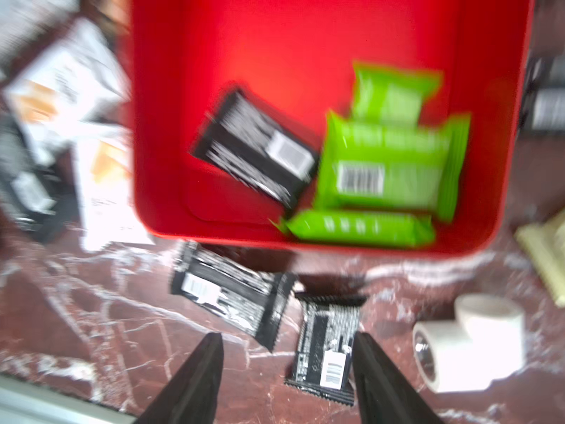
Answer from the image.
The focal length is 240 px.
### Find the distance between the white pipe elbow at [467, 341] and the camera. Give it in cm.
approximately 15 cm

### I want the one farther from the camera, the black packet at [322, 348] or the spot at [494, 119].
the black packet at [322, 348]

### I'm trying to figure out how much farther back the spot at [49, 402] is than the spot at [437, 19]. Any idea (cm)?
approximately 7 cm

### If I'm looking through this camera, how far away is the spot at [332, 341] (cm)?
approximately 17 cm

